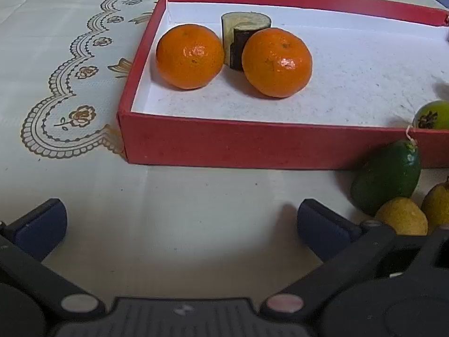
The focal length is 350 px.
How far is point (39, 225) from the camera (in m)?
0.11
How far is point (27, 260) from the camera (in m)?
0.07
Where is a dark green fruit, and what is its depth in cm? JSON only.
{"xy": [389, 175], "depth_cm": 13.9}
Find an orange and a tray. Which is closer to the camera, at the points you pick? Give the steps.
Orange: at (188, 53), depth ≈ 21.5 cm
Tray: at (384, 58), depth ≈ 26.9 cm
Compare the depths: 21.5 < 26.9
Closer: orange
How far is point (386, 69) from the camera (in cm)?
25.5
